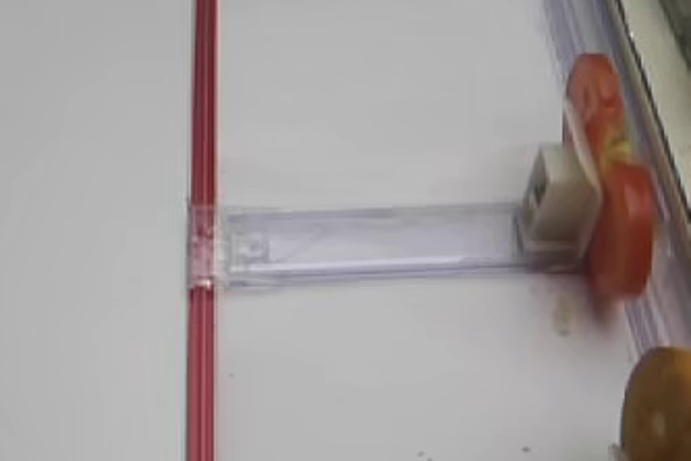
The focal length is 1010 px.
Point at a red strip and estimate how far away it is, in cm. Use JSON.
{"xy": [202, 341], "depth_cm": 38.7}
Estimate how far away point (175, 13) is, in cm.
48.9
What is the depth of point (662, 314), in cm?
38.3
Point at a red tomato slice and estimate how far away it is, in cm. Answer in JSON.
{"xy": [625, 227], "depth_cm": 34.2}
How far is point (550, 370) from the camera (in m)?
0.375
